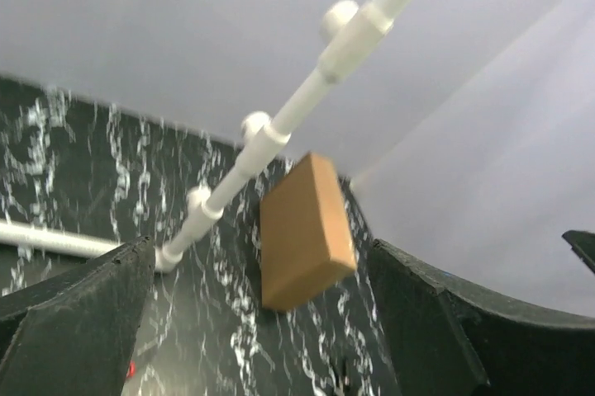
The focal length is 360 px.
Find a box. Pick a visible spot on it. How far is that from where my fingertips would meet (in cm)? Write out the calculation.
Where the fingertips would meet: pixel (259, 244), depth ≈ 14.9 cm
Box: pixel (304, 226), depth ≈ 64.4 cm
Ahead = object depth − fingertip depth = 64.4 − 14.9 = 49.5 cm
Right of the fingertips ≈ 7.3 cm
Down from the fingertips ≈ 2.7 cm
Total distance = √(ahead² + right² + down²) = √(49.5² + 7.3² + 2.7²) = 50.1 cm
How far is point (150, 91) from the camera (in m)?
0.750
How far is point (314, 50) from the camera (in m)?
0.774
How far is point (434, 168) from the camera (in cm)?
96.4
